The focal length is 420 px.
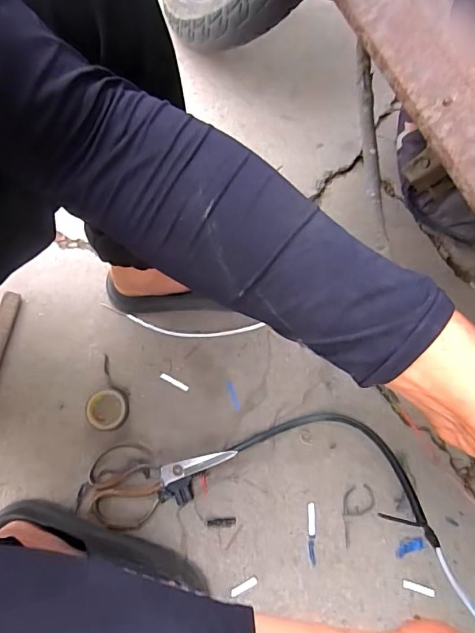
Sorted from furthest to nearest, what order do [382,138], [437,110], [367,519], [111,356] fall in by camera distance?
[382,138]
[111,356]
[367,519]
[437,110]

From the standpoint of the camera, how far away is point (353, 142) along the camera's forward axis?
0.753 m

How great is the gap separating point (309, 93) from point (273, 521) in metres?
0.707

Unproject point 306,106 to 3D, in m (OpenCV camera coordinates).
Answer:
(0.125, -0.380, 0.762)

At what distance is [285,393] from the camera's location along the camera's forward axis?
2.008ft

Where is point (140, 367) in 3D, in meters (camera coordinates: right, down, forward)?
(-0.143, 0.076, 0.625)

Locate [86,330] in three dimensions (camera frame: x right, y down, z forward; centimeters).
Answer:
(-23.0, 2.2, 64.3)

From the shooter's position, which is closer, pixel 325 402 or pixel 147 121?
pixel 147 121

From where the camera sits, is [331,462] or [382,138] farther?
[382,138]

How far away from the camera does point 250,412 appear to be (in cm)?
60.3

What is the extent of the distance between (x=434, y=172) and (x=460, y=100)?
1.038 ft

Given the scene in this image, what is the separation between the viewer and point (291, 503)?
57.3cm

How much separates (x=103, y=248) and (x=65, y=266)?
0.821ft

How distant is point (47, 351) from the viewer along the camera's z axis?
63.3cm

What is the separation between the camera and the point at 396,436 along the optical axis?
0.593m

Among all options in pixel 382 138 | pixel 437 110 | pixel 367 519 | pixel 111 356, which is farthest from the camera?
pixel 382 138

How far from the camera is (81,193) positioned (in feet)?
0.734

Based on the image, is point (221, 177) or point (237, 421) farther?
point (237, 421)

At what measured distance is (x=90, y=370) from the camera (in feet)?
2.060

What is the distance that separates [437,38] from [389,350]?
0.493ft

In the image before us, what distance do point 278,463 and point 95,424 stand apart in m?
0.264

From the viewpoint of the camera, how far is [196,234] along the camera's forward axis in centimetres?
21.6

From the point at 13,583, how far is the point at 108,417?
0.422 m
